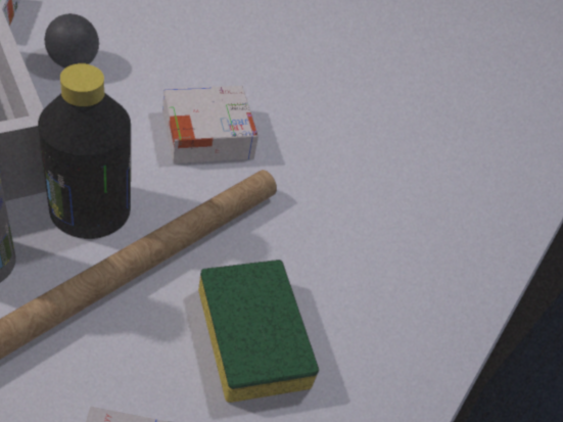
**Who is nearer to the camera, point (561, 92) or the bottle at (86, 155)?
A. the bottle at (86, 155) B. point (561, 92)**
A

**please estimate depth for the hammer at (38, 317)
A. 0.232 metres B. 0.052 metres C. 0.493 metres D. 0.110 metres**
C

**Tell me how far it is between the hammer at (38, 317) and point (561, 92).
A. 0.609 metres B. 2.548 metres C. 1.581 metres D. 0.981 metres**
A

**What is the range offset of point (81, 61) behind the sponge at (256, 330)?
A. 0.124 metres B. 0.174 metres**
B

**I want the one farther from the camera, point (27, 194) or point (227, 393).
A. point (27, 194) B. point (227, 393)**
A

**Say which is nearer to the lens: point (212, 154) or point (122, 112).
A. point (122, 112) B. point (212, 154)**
A

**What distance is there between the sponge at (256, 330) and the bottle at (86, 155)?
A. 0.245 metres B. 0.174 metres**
B

